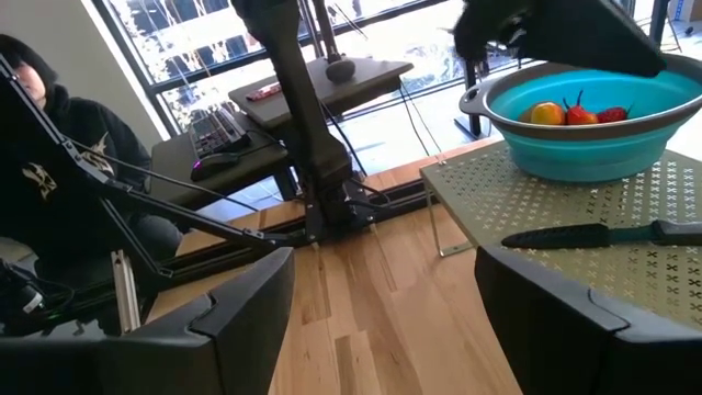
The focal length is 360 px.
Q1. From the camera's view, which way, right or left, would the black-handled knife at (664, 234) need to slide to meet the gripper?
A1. left

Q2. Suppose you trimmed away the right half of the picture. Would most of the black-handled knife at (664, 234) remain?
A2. no

